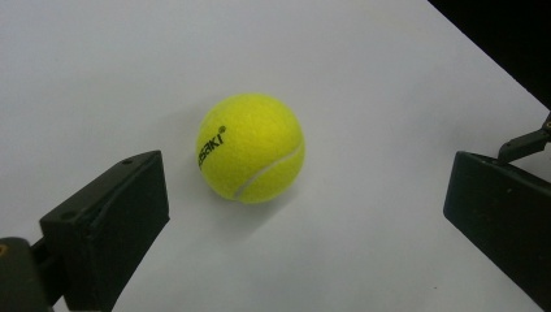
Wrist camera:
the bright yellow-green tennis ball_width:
6 cm
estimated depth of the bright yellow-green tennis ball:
14 cm
